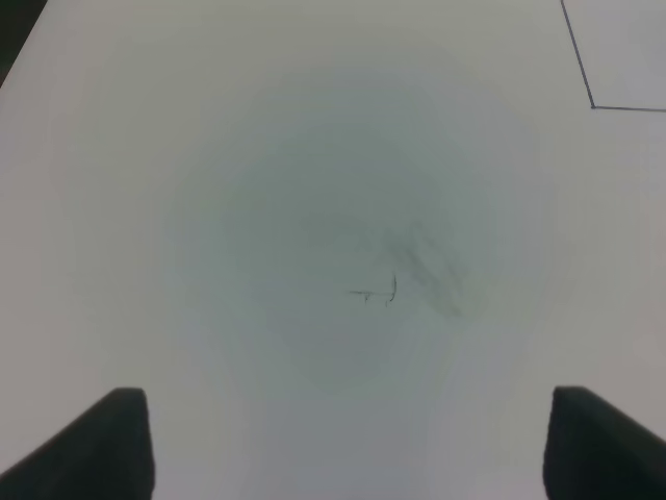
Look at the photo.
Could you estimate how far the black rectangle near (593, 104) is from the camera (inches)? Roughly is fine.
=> 19 inches
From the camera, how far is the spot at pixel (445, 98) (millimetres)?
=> 497 millimetres
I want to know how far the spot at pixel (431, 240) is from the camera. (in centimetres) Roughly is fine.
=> 42 centimetres
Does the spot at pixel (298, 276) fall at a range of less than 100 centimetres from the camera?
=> yes
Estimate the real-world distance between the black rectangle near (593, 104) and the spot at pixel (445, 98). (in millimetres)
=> 114 millimetres
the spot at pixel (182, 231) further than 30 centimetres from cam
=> yes
